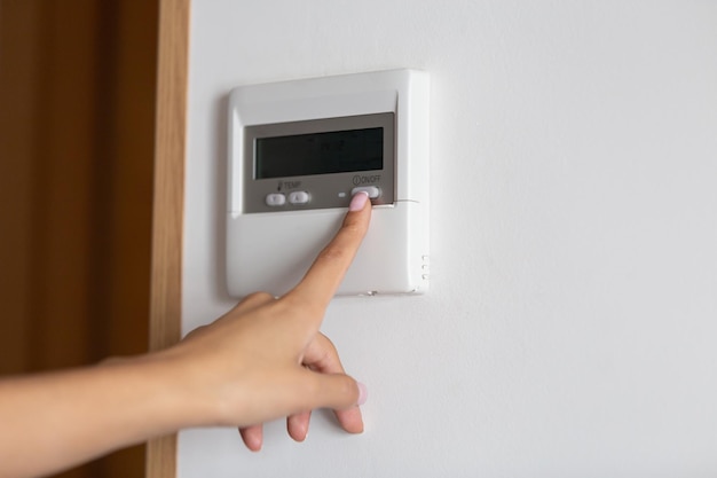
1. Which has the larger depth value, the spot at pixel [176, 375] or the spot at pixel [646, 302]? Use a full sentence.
Checking the spot at pixel [176, 375] against the spot at pixel [646, 302], the farther from the camera turns out to be the spot at pixel [646, 302].
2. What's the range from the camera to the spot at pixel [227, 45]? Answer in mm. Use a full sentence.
The z-distance from the camera to the spot at pixel [227, 45] is 821 millimeters.
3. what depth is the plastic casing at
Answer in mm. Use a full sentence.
The depth of the plastic casing is 776 millimeters.
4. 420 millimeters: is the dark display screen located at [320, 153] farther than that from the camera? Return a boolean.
True
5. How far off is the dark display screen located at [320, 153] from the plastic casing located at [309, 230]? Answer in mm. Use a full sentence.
The estimated distance from the dark display screen located at [320, 153] to the plastic casing located at [309, 230] is 43 millimeters.
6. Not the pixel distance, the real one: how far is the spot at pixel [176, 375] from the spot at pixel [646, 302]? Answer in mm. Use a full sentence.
A string stretched from the spot at pixel [176, 375] to the spot at pixel [646, 302] would measure 248 millimeters.
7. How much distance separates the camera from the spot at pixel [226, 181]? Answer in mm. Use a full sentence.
The spot at pixel [226, 181] appears at a camera distance of 812 millimeters.
